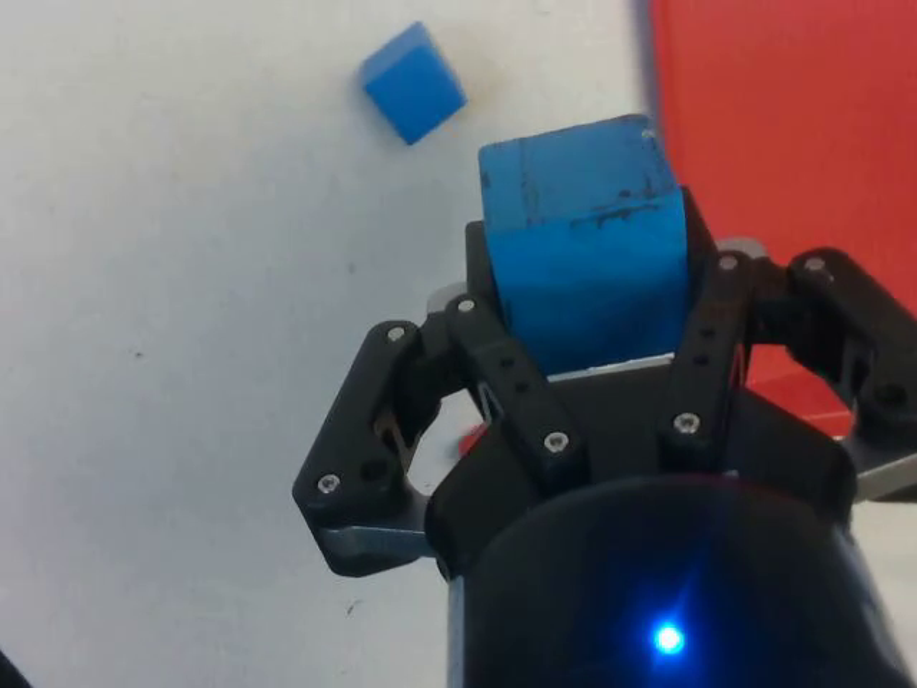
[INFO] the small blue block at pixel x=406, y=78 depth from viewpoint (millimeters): 330
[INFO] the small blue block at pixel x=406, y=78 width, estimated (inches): 1
